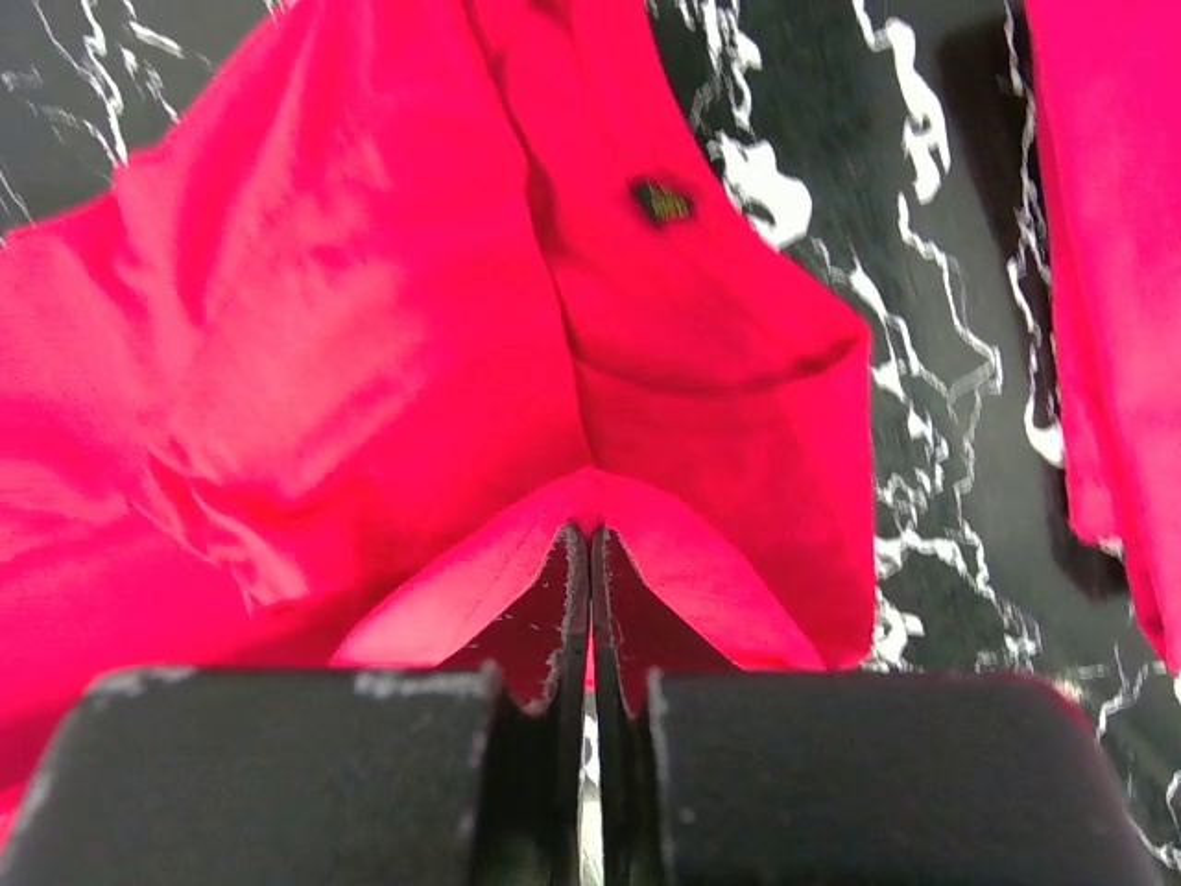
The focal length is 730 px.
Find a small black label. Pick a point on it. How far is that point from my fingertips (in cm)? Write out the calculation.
Where the fingertips would meet: pixel (589, 545), depth ≈ 14.9 cm
Small black label: pixel (661, 203), depth ≈ 23.6 cm
Forward = object depth − fingertip depth = 23.6 − 14.9 = 8.7 cm
Right of the fingertips ≈ 2.3 cm
Down from the fingertips ≈ -10.0 cm
Straight-line distance = √(forward² + right² + down²) = √(8.7² + 2.3² + (-10.0)²) = 13.5 cm
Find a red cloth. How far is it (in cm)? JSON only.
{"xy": [371, 331], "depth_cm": 25.2}
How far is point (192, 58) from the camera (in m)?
0.240
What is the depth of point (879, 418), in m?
0.258
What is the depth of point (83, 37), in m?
0.241
